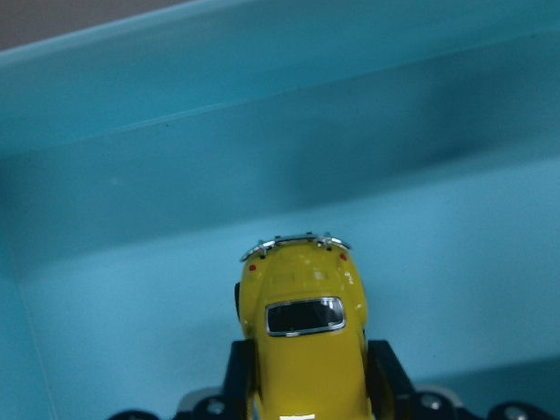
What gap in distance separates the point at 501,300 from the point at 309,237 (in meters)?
0.113

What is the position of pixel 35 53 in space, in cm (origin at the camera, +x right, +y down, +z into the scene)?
(-6.7, -4.3, 11.5)

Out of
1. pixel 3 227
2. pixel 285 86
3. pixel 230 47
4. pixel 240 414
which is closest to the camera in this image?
pixel 240 414

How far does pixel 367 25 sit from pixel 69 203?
17.0 cm

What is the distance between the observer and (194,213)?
0.215 m

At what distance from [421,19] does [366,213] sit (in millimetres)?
91

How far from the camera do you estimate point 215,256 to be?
0.710ft

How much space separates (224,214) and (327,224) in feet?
0.171

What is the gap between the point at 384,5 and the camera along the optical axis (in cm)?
13.0

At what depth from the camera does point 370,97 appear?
0.201 meters

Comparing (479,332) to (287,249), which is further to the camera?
(479,332)

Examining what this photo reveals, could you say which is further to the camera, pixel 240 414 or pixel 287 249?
pixel 287 249

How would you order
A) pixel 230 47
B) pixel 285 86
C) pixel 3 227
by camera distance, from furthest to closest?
pixel 3 227, pixel 285 86, pixel 230 47

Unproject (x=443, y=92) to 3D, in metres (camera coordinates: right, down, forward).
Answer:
(0.076, -0.055, 0.198)

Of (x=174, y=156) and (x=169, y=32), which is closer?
(x=169, y=32)

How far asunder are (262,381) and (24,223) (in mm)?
162

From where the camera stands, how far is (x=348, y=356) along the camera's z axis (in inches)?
5.46

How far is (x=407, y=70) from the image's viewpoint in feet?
0.651

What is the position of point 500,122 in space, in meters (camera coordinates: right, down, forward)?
(0.103, -0.041, 0.197)

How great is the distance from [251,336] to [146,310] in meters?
0.093

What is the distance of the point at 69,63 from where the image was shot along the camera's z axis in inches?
4.91

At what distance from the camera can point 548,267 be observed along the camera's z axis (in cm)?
20.2

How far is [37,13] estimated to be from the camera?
21.6 centimetres
